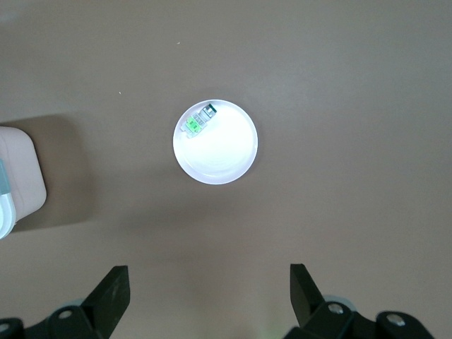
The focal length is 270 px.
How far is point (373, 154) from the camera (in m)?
0.607
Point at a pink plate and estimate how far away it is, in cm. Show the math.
Pixel: (226, 151)
Opposite edges: (172, 142), (258, 142)
Size in pixels = 258 − 172 = 86 px
Actual size ≈ 18.8 cm
Depth = focal length × actual size ÷ size in pixels = 270 × 18.8 ÷ 86 = 59.0 cm
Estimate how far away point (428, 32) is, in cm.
56.3
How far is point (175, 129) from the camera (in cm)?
59.3
